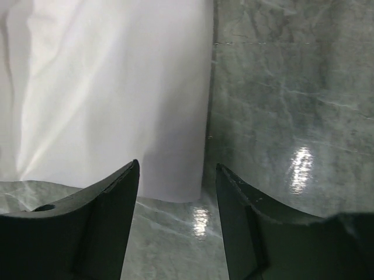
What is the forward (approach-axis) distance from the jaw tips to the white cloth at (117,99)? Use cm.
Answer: approx. 6.0 centimetres
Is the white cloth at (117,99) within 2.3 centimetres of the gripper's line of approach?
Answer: no
